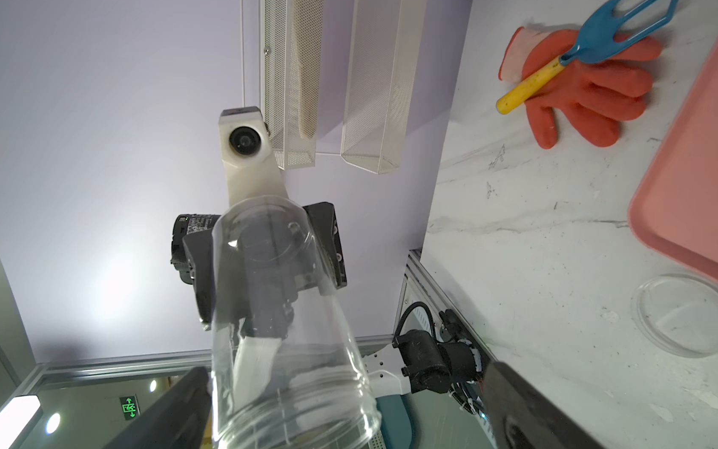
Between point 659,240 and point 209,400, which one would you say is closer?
point 209,400

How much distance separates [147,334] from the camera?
710mm

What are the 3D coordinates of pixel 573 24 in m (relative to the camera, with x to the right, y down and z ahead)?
(0.271, -0.237, 0.371)

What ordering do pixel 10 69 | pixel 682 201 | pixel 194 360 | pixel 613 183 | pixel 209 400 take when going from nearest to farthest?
1. pixel 209 400
2. pixel 682 201
3. pixel 613 183
4. pixel 10 69
5. pixel 194 360

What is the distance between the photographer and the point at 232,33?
1.670ft

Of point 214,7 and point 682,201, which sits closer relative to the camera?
point 682,201

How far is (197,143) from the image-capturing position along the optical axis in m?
0.567

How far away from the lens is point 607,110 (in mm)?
319

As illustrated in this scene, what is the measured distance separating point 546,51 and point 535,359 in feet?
1.313

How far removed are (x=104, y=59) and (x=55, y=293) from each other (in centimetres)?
49.6

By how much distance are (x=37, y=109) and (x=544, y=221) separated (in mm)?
859

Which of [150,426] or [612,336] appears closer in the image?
[150,426]

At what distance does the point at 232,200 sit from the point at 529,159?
423 mm

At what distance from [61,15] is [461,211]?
77.7 centimetres

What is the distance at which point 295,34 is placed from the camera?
41.0cm

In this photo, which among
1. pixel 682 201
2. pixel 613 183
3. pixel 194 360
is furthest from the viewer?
pixel 194 360

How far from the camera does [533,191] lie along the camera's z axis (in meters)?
0.433

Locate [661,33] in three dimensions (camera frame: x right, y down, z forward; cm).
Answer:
(29.3, -17.3, 28.9)

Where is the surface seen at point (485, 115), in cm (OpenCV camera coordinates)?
(22.8, -18.6, 52.9)

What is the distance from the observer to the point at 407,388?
487 mm

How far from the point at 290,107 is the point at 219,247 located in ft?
1.138

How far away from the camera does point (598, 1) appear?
34.2 cm

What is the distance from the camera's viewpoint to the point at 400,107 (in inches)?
20.03
